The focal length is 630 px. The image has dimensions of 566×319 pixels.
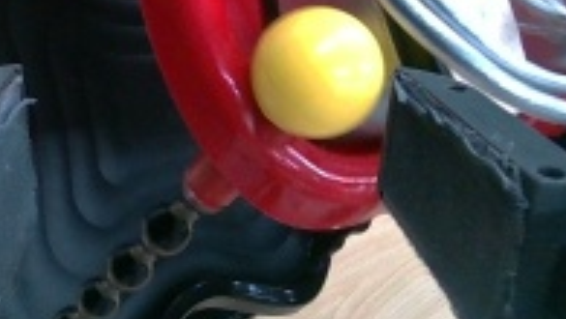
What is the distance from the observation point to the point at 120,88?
1.262 feet

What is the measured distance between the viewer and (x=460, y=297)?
0.09 metres

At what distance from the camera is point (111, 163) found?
1.226 ft

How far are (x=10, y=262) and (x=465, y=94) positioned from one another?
0.242ft

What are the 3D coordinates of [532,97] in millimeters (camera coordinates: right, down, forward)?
(54, -14, 151)

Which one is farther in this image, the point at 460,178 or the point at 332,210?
the point at 332,210

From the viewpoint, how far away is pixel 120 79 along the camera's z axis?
38.5 cm

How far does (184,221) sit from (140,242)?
0.02 metres

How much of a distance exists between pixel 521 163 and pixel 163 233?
0.14m

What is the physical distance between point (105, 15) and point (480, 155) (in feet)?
1.09

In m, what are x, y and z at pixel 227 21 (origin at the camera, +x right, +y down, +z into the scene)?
(-0.015, -0.036, 0.165)

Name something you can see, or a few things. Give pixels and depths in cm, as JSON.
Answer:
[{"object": "yellow ball", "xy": [317, 71], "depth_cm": 14.7}]

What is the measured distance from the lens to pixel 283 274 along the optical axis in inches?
17.36

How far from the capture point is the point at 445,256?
0.10 metres

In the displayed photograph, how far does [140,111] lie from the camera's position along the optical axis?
396 millimetres

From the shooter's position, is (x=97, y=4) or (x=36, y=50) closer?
(x=36, y=50)

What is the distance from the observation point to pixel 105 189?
36.7cm

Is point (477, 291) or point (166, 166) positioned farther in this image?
point (166, 166)
